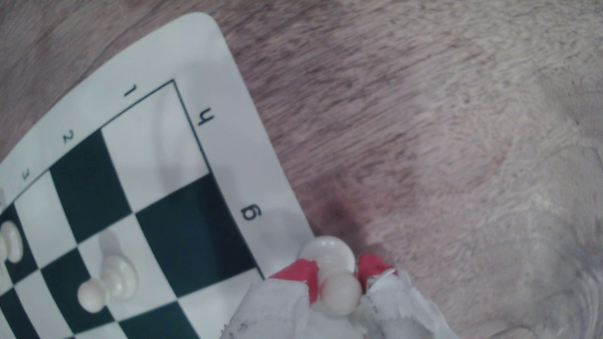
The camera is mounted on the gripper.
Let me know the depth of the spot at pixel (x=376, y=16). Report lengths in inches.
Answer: 5.0 in
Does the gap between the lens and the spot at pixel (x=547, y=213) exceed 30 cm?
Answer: no
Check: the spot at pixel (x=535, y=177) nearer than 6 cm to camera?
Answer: no
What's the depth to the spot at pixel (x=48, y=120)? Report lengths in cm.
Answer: 13.0 cm
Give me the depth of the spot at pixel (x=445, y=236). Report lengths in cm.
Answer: 13.5 cm
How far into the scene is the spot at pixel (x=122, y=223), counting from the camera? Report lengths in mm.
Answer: 134 mm
